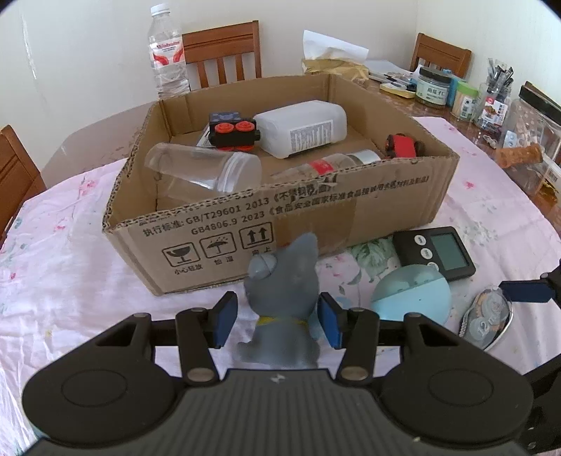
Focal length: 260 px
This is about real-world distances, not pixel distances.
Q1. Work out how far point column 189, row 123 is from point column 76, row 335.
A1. That's roughly 0.288 m.

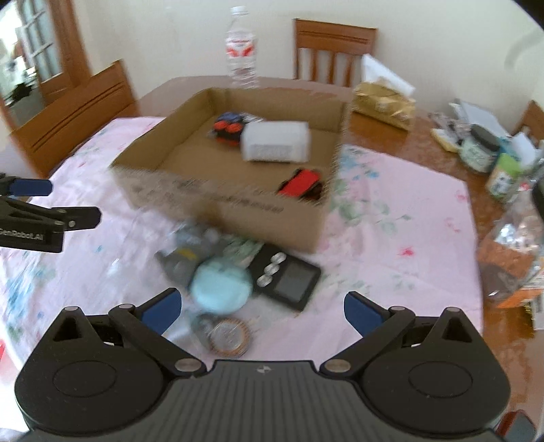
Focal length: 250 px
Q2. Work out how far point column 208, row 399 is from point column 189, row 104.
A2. That's roughly 0.414 m.

